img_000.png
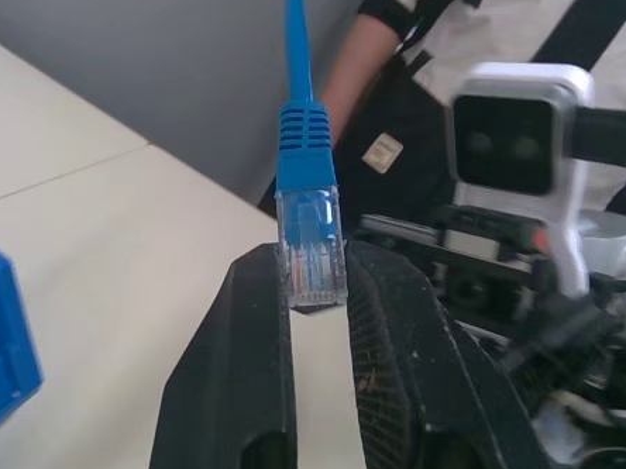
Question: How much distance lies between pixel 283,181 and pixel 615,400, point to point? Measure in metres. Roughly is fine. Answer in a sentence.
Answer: The direct distance between pixel 283,181 and pixel 615,400 works out to 0.28 metres.

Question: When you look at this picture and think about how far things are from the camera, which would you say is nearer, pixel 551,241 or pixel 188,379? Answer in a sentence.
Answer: In the depth comparison of pixel 551,241 and pixel 188,379, the closer one is pixel 188,379.

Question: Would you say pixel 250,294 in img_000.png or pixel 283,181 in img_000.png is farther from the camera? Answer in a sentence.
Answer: Comparing pixel 283,181 in img_000.png and pixel 250,294 in img_000.png, the more distant object is pixel 283,181 in img_000.png.

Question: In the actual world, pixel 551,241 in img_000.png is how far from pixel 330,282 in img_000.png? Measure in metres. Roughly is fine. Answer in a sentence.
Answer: The segment joining pixel 551,241 in img_000.png and pixel 330,282 in img_000.png has a length of 0.15 metres.

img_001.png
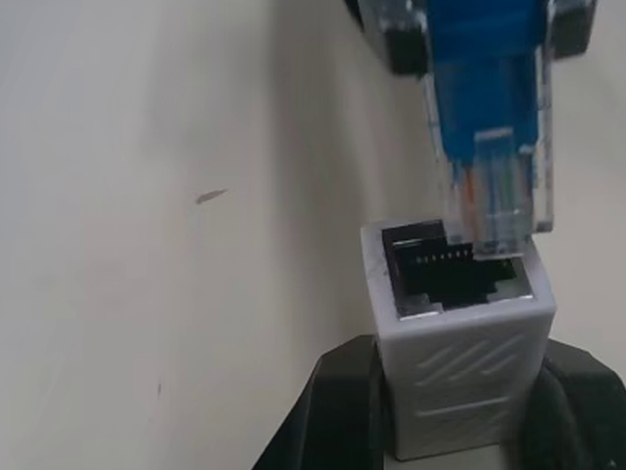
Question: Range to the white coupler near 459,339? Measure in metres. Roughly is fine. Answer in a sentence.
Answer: The distance from the camera to the white coupler near 459,339 is 0.07 metres.

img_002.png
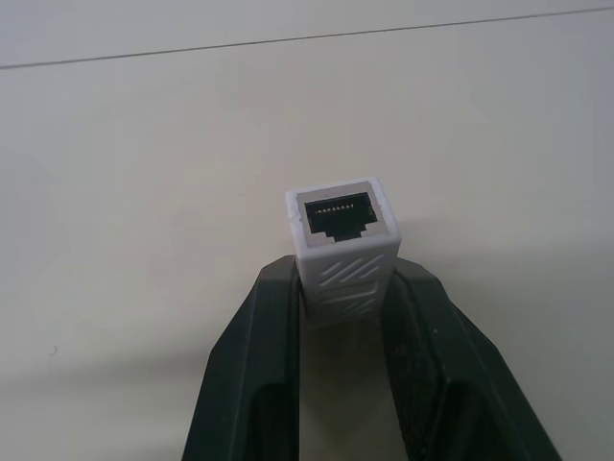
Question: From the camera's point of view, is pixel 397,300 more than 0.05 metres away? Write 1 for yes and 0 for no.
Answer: 1

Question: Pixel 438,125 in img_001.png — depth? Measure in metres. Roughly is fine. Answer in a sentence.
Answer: Relative to the camera, pixel 438,125 in img_001.png sits at a depth of 0.07 metres.

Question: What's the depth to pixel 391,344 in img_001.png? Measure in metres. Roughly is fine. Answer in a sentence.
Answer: The estimated depth of pixel 391,344 in img_001.png from the camera is 0.07 metres.

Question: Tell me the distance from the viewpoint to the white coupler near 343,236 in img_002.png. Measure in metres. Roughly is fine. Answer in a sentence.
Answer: The estimated depth of the white coupler near 343,236 in img_002.png from the camera is 0.07 metres.

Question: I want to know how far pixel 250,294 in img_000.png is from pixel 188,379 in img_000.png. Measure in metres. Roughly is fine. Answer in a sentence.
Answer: The real-world distance between pixel 250,294 in img_000.png and pixel 188,379 in img_000.png is approximately 0.02 metres.

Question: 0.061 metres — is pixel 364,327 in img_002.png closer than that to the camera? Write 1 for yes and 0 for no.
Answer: 0

